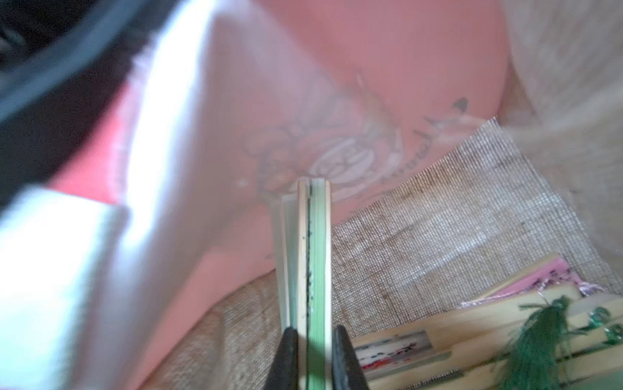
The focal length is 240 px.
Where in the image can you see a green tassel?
[529,352]

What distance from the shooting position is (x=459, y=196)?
0.179 meters

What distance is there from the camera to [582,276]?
155 millimetres

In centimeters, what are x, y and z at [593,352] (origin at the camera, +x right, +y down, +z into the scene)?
(16.2, 8.4, 13.3)

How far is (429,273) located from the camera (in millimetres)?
185

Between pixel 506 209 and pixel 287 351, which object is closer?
pixel 287 351

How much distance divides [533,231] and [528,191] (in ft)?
0.086

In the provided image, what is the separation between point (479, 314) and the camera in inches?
6.29

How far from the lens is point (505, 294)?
6.41 inches

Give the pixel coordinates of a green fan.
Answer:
[317, 258]

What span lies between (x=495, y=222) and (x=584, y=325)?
70mm

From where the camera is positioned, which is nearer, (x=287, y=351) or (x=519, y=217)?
(x=287, y=351)

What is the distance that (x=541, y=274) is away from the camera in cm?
15.7

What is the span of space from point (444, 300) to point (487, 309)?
2.6 cm

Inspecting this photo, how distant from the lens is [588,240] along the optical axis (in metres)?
0.156

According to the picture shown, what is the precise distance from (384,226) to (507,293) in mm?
92

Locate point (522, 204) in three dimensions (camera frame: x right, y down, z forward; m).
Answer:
(0.151, 0.007, 0.169)

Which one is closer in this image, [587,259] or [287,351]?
[287,351]

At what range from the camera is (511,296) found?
161mm
